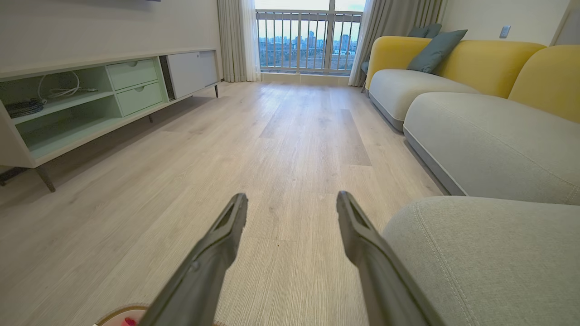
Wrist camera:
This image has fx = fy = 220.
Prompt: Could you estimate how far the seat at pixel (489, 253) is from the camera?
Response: It's about 31.5 cm away.

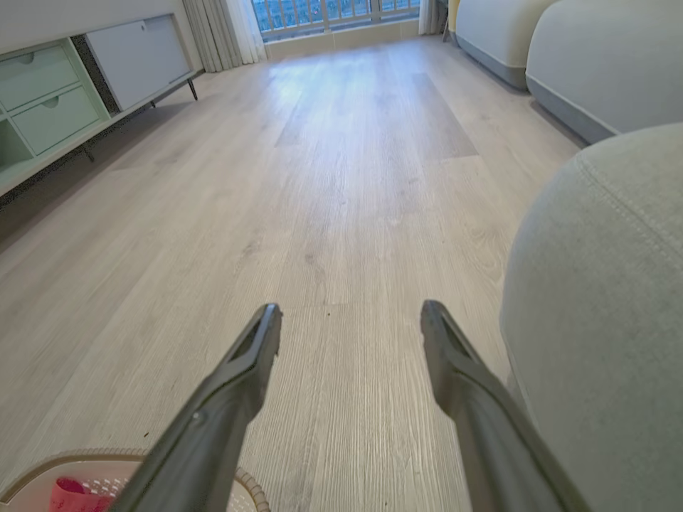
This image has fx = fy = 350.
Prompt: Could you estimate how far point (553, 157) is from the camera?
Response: It's about 104.0 cm away.

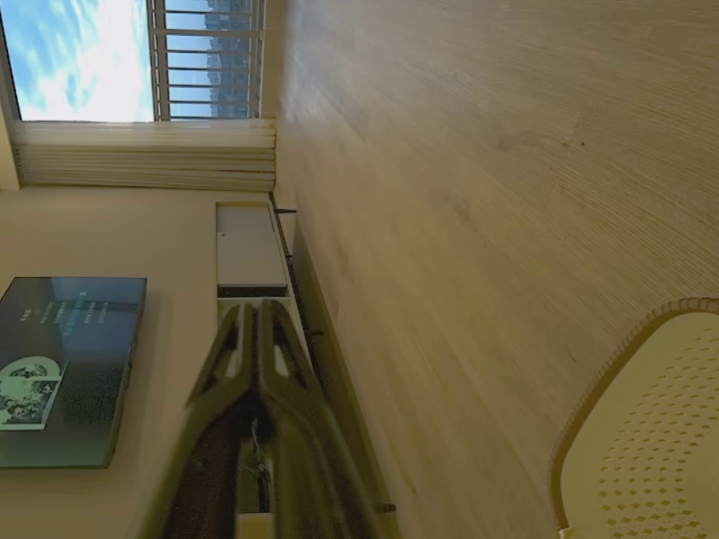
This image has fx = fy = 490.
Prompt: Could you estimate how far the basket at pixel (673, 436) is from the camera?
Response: It's about 55.9 cm away.

